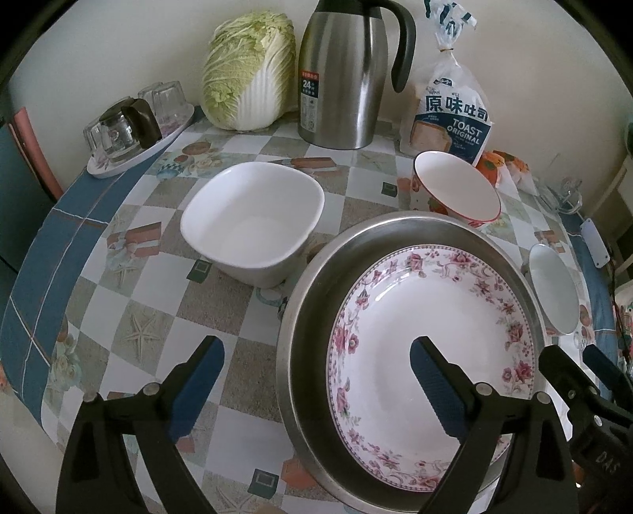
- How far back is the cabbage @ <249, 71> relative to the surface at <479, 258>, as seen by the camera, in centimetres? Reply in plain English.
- Just about 7 cm.
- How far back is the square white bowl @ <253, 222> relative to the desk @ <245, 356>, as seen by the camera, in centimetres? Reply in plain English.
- Just about 7 cm.
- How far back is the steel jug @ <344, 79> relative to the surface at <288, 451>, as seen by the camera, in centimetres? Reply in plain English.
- Just about 9 cm.
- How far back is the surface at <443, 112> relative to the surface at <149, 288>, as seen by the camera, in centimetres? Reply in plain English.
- Just about 4 cm.
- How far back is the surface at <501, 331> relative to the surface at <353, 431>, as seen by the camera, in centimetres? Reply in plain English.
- Just about 4 cm.
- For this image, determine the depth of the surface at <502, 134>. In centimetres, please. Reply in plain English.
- Roughly 34 cm.
